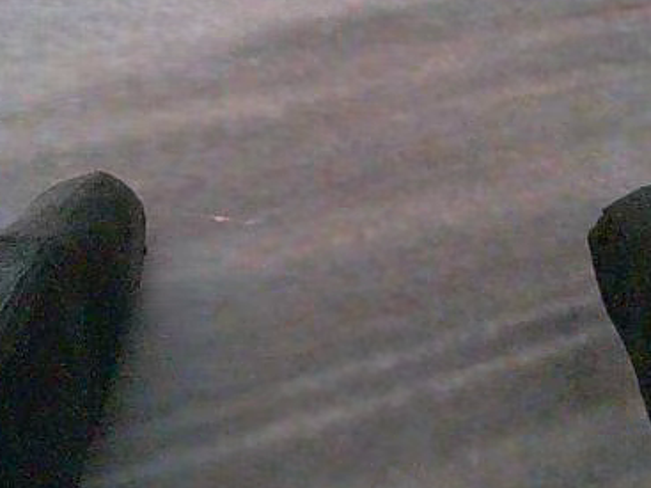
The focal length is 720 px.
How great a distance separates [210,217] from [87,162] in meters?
0.021

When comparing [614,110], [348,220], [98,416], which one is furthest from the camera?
[614,110]

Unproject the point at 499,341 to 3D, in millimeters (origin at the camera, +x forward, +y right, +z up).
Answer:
(102, 24, -13)

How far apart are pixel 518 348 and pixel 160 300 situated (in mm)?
50

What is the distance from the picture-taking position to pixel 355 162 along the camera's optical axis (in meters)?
0.116

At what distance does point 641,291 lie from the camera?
92 millimetres

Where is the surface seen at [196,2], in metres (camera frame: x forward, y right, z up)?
(0.131, -0.025, 0.046)

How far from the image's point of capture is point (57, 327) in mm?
72

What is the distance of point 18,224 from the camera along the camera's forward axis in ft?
0.269

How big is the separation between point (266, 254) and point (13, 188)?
1.53 inches

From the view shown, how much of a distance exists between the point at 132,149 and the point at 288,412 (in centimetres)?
4.8

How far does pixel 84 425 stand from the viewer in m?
0.083

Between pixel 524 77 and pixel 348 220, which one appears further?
pixel 524 77

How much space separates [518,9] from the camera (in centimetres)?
14.4

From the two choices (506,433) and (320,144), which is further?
(320,144)

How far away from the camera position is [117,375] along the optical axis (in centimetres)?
9.2

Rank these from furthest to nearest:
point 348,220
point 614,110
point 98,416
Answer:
point 614,110
point 348,220
point 98,416

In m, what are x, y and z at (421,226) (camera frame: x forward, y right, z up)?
(0.111, 0.015, 0.003)

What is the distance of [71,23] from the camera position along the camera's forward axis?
123mm

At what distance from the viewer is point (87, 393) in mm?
83

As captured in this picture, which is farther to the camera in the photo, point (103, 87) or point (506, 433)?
point (103, 87)

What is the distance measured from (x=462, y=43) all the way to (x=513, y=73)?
1.2 cm
